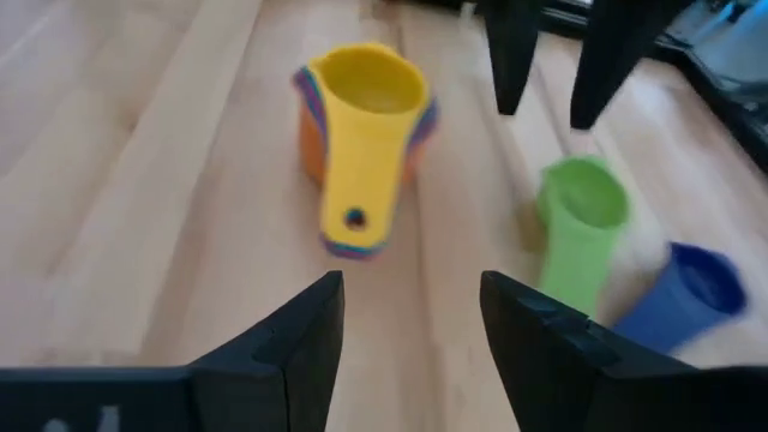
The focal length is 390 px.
[request] In a left-right flipped copy of this picture, which side would the dark blue cup near x=697, y=295 be on relative to the yellow cup near x=385, y=136, right or left?
[reply] left
[request] Is it wrong to say that the yellow cup near x=385, y=136 sits right of the dark blue cup near x=697, y=295 from the camera's point of view?
[reply] yes
[request] Which half of the picture (left or right) would you mask so that the green cup near x=582, y=203 disappears?
[reply] right
[request] Scanning this photo from bottom to top, which do you reach first, the yellow cup near x=385, y=136 or the green cup near x=582, y=203?
[reply] the green cup
[request] Would the green cup near x=582, y=203 be on the left or right hand side of a person facing the camera head-on?
[reply] left
